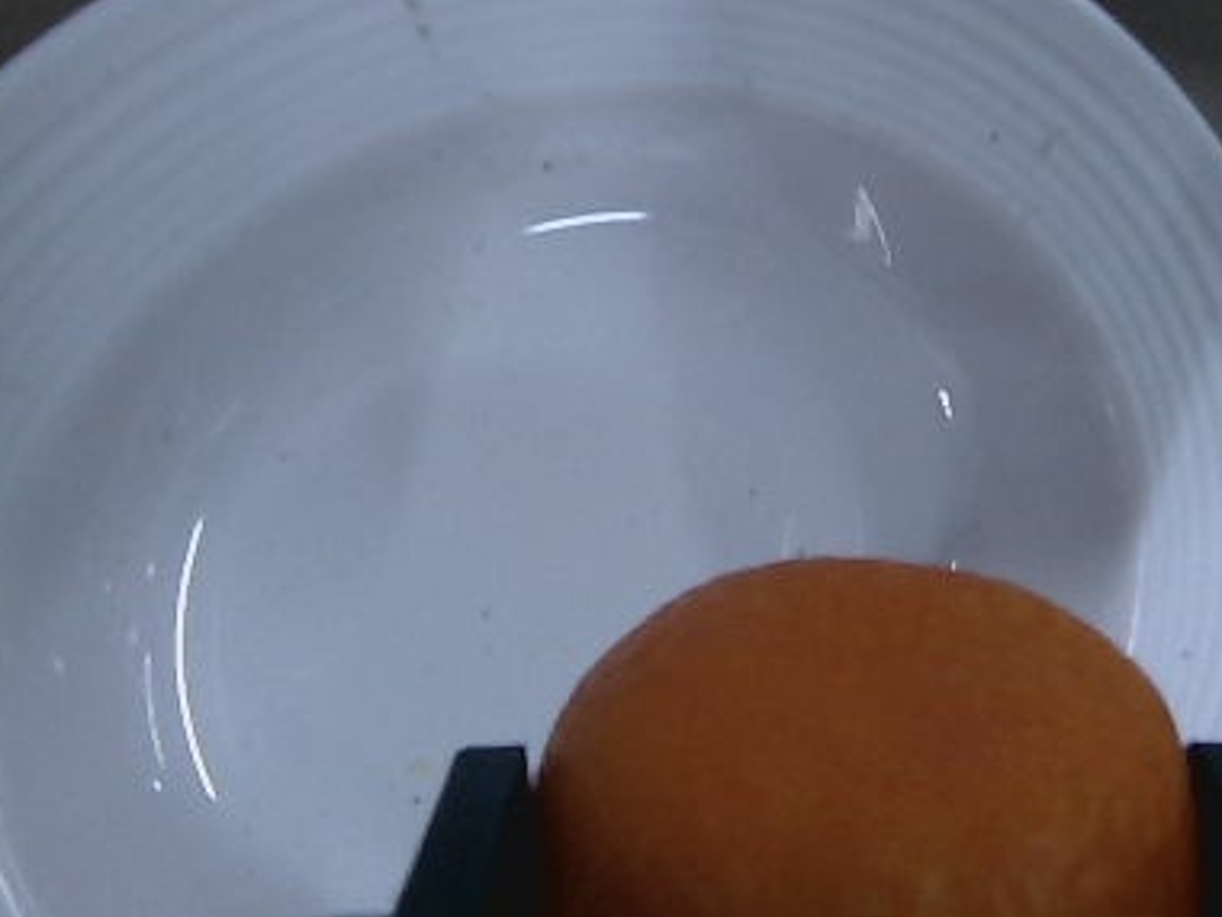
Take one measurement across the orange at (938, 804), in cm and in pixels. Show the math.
Physical size ≈ 6.1 cm
Endpoints: (545, 804), (1188, 804)
Size in pixels = 1188 − 545 = 643 px
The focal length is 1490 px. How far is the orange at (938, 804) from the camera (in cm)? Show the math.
Distance = focal length × physical size ÷ size in pixels = 1490 × 6.1 ÷ 643 = 14.1 cm
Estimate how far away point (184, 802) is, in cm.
20.1
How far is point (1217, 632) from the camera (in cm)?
23.7
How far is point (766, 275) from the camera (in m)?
0.21
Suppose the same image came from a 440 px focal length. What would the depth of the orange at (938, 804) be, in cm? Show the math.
Distance = focal length × physical size ÷ size in pixels = 440 × 6.1 ÷ 643 = 4.2 cm
